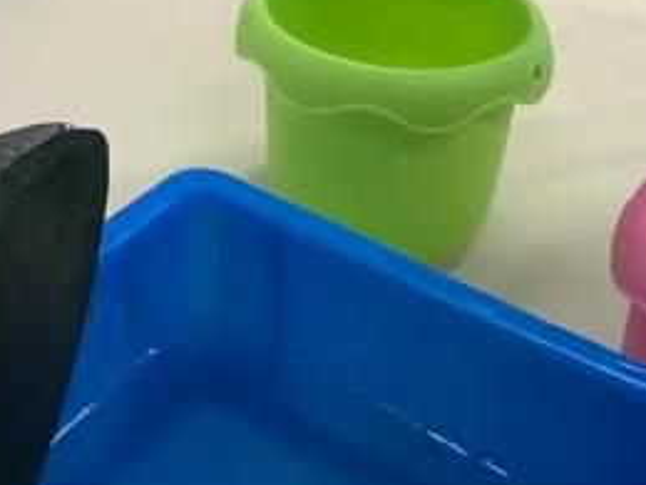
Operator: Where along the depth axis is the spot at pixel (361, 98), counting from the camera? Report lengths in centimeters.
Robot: 32.4 centimeters.
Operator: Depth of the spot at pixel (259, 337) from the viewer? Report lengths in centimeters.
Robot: 31.5 centimeters.
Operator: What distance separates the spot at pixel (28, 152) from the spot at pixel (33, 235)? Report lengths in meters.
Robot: 0.007 meters.
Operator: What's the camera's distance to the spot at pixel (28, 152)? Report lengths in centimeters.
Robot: 8.4 centimeters.
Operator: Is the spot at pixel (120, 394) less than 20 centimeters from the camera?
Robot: Nope.
